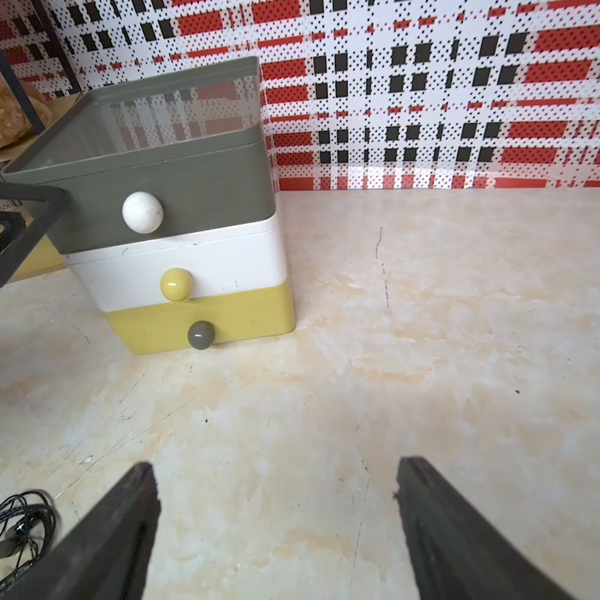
If the round white knob at (140, 207) were slid to the glossy round knob at (200, 332), which way would it move in the image, down or up?
down
Moving the round white knob at (140, 207) toward the drawer at (233, 259): is that a move to the left or to the right in this view?
right
How do I get the glossy round knob at (200, 332) to the location of the yellow knob at (177, 280)? Answer in camera directions: left/right, up/down, forward/back. Use cm. No need to be exact. Count right and up and forward as positive.
(-1, 5, -5)
